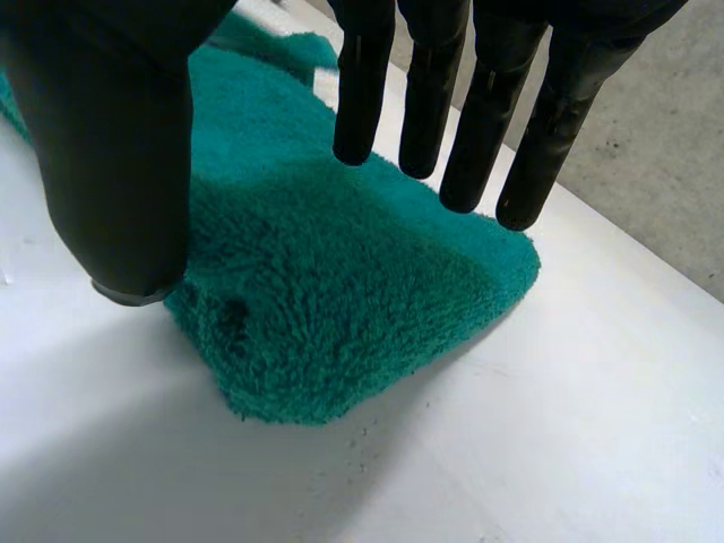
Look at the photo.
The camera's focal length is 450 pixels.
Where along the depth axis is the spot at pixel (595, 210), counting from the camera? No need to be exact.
Roughly 59 cm.
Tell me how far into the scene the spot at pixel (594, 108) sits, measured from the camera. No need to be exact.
Roughly 57 cm.
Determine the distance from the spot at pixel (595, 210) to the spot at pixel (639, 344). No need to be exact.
Roughly 33 cm.
